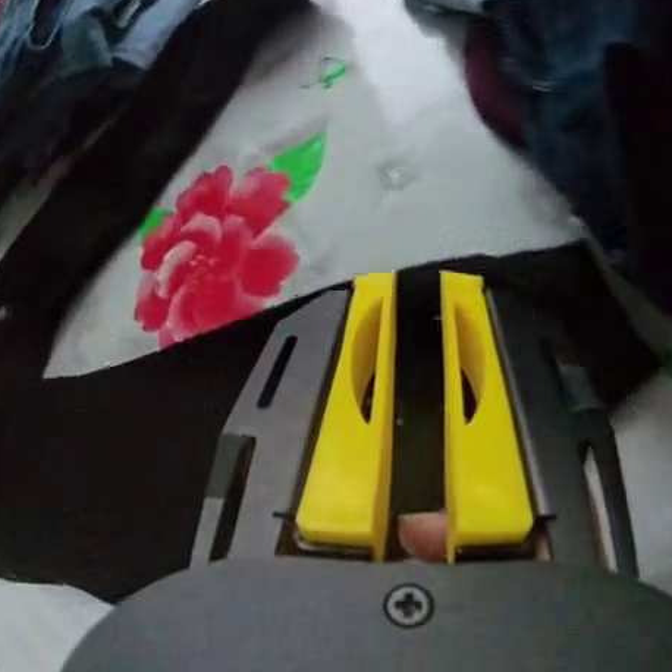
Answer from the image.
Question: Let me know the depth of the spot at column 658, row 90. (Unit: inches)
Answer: ~4.6 inches.

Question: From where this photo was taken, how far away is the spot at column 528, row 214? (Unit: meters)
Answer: ~0.260 meters.

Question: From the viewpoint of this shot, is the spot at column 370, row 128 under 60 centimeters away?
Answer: Yes.

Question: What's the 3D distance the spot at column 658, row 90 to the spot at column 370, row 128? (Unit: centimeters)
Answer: ~25.2 centimeters.

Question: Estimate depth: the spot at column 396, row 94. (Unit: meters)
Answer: ~0.326 meters.

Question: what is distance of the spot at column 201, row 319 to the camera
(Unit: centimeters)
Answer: ~37.4 centimeters.

